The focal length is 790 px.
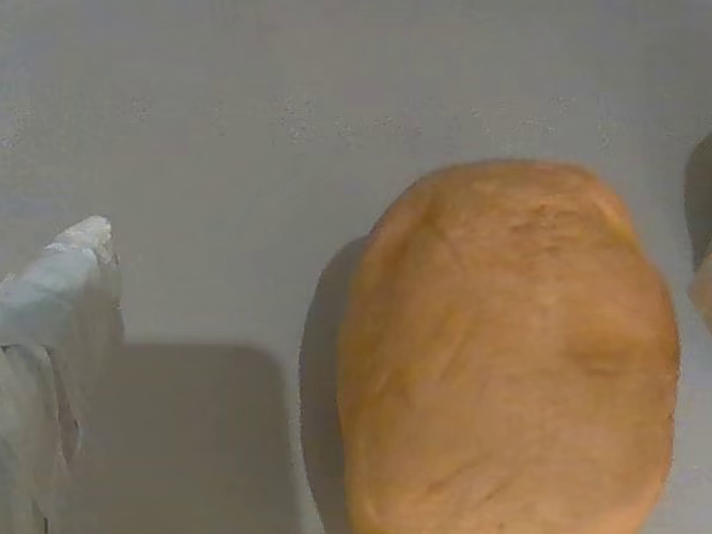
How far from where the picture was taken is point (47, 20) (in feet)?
0.844

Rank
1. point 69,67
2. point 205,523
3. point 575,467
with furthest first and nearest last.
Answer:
point 69,67
point 205,523
point 575,467

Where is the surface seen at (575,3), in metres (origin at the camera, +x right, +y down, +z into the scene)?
(0.082, -0.099, 0.299)

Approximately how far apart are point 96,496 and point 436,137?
5.74 inches

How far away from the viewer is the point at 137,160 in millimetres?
225

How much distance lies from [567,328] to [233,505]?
86mm

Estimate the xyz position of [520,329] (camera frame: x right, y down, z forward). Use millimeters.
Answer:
(26, 10, 126)

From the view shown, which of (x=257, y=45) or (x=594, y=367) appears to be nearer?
(x=594, y=367)

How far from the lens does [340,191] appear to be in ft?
0.752

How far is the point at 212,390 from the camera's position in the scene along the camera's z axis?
0.611ft

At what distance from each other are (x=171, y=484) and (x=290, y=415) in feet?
0.102

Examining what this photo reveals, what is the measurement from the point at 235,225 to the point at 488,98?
100mm

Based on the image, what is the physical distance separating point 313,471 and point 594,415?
0.247ft

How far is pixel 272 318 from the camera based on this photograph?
0.199 m

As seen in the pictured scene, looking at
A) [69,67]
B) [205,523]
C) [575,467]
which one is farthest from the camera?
[69,67]

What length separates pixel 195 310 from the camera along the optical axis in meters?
0.198

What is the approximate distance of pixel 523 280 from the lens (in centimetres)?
13.0

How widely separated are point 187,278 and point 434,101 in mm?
106

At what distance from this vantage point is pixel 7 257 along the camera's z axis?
0.652ft

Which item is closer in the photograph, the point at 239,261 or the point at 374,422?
the point at 374,422

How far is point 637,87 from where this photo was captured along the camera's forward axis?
0.272 meters

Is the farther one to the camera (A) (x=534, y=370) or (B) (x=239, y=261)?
(B) (x=239, y=261)

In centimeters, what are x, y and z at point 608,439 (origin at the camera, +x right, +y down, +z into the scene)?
(3.9, 2.7, 12.2)
